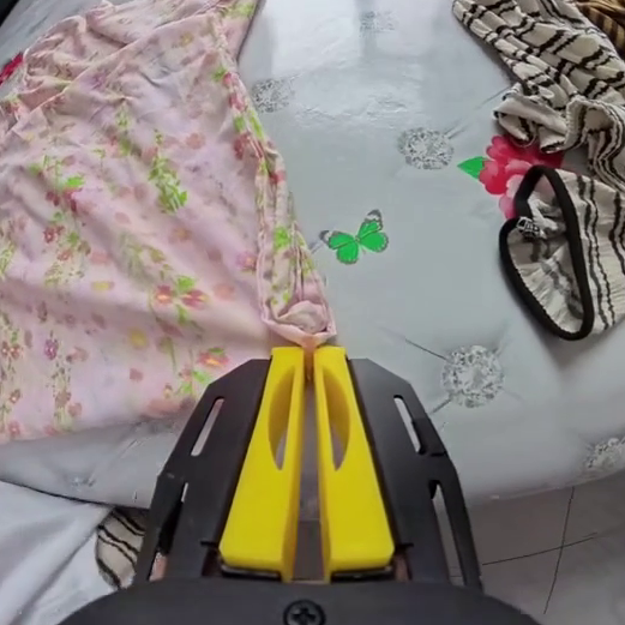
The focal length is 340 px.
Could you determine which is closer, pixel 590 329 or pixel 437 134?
pixel 590 329

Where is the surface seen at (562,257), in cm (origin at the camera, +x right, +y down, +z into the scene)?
(18.2, -4.5, 20.9)

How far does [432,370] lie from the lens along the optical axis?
222mm

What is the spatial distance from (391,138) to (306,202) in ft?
0.298

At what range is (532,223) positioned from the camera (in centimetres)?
20.8

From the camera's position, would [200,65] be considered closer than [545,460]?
No

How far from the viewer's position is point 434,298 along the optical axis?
8.99 inches

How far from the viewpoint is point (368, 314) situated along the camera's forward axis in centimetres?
23.2

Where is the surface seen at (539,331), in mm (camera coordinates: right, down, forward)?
(162, 9, 211)

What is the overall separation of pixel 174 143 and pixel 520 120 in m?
0.299

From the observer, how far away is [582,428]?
0.648ft

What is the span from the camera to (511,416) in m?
0.209

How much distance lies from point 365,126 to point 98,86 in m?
0.306

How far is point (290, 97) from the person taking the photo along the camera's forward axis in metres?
0.277

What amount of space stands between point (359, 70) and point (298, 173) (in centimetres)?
13.1

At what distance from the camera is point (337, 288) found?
0.781 ft

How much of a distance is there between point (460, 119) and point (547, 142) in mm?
77

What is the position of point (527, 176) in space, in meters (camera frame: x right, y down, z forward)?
(0.171, -0.112, 0.231)

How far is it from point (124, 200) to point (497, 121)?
330 mm

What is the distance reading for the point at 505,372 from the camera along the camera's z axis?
0.702 ft

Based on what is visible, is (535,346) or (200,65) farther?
(200,65)
